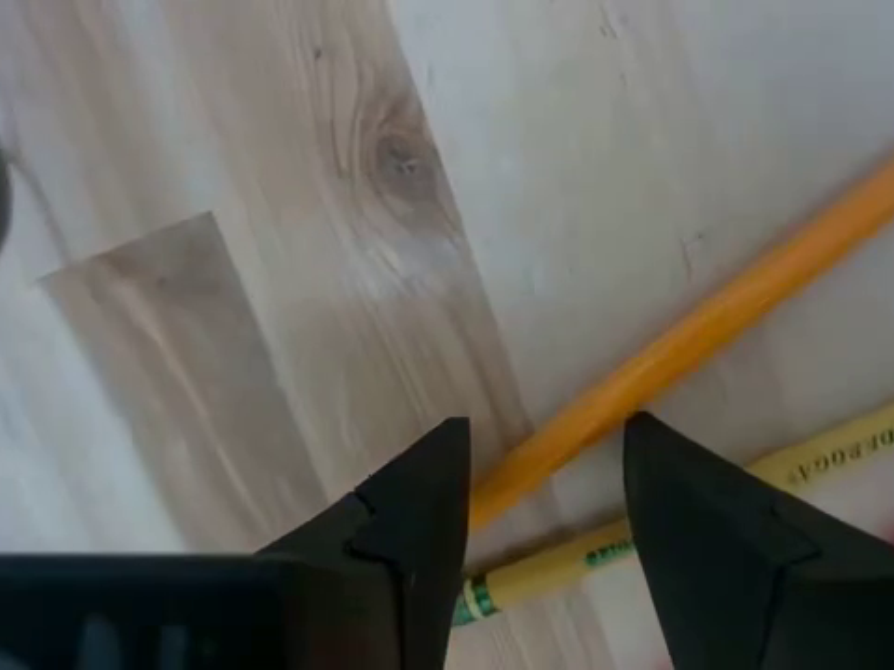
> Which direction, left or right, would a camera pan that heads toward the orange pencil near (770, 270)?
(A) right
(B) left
(A) right
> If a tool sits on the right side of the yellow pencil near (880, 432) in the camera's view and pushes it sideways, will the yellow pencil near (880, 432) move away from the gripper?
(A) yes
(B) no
(B) no
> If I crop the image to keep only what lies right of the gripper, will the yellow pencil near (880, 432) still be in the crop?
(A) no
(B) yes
(B) yes
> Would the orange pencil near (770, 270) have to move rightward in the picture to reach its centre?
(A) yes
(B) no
(B) no
